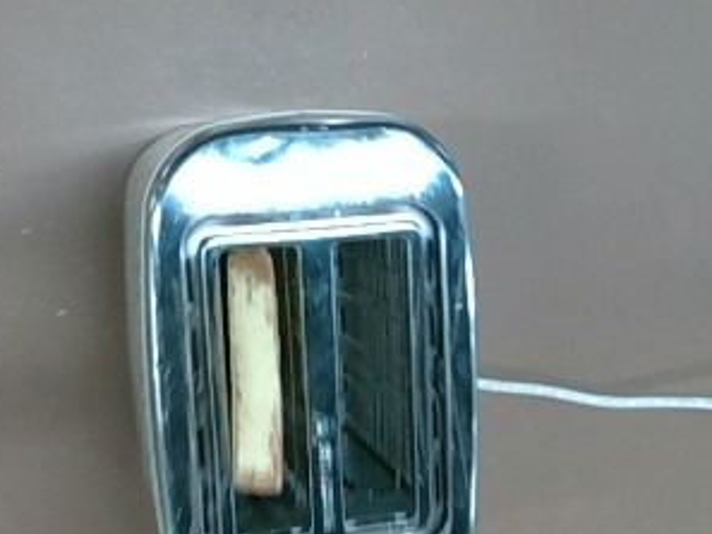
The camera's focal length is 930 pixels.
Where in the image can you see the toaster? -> <305, 374>
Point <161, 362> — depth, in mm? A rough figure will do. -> About 407 mm
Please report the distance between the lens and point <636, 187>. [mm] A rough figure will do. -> About 669 mm
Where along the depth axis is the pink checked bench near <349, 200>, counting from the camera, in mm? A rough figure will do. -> I can't see the pink checked bench here.
